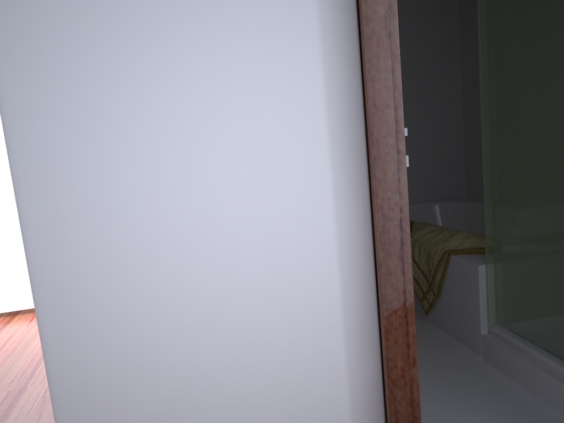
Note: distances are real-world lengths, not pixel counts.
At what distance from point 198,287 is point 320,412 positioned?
0.43m

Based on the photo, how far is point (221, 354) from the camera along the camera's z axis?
1.09m

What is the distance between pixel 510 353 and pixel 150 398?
1.60 meters

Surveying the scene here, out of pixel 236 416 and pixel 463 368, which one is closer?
pixel 236 416

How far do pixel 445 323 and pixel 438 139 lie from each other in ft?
6.23

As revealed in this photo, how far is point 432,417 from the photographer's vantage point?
186 cm

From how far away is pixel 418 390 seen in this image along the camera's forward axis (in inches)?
45.4

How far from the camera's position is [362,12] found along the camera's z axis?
3.32 ft

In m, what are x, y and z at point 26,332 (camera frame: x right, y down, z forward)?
(-1.68, 0.79, 3.21)

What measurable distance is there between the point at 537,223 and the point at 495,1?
35.6 inches

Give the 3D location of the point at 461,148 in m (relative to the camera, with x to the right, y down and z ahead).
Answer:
(1.49, -0.52, 4.05)

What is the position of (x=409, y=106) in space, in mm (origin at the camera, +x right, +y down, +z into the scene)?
(1021, -844, 3911)

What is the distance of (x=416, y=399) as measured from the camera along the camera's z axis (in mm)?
1155

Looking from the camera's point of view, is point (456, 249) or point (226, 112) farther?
point (456, 249)

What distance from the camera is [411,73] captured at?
3.88 meters

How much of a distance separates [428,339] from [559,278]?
88 centimetres

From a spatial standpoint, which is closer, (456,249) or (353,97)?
(353,97)

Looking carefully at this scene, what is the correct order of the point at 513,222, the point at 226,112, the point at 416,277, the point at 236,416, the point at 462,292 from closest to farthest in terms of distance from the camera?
the point at 226,112 → the point at 236,416 → the point at 513,222 → the point at 462,292 → the point at 416,277

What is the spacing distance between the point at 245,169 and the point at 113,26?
38 cm

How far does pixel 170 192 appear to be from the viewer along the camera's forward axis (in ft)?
3.37

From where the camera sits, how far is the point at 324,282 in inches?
44.2

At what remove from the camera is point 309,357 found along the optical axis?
3.73 ft

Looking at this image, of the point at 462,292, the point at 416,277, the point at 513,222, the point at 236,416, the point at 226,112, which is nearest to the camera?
the point at 226,112
